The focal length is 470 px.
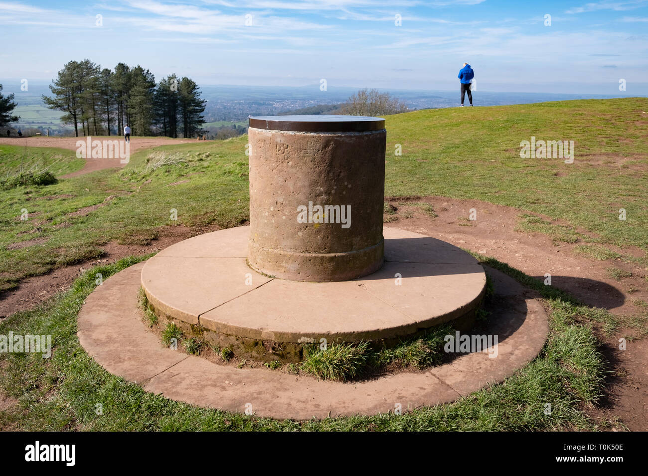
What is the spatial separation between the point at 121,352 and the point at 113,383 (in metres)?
0.54

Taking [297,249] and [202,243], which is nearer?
[297,249]

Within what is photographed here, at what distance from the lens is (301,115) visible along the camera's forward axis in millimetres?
5488

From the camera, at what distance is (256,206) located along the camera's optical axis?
501 cm

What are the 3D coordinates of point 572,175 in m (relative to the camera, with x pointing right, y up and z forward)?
(6.86, 1.73, 12.92)

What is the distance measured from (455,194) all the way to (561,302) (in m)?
5.72

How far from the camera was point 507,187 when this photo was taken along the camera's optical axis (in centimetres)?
1172

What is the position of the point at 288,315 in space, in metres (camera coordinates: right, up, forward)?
(-0.31, -0.69, 4.15)

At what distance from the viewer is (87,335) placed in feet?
14.6

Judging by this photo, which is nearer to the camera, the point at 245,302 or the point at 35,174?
the point at 245,302

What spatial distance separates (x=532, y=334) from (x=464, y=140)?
14.6 meters

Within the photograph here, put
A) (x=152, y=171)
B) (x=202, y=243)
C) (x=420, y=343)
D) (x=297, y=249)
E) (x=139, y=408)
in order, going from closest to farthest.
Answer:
1. (x=139, y=408)
2. (x=420, y=343)
3. (x=297, y=249)
4. (x=202, y=243)
5. (x=152, y=171)

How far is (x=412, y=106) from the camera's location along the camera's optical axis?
7819cm

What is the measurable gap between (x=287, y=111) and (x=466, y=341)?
4628 mm

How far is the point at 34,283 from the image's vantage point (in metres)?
6.23

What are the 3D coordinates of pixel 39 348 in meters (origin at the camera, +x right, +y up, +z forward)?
(-2.71, -1.05, 4.45)

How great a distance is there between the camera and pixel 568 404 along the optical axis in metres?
3.63

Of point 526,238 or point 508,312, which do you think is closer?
point 508,312

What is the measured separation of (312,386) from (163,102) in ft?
176

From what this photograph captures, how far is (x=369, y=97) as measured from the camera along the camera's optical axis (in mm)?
64375

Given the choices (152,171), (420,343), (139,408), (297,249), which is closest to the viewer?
(139,408)

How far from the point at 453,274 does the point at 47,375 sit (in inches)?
161

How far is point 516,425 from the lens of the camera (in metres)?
3.34
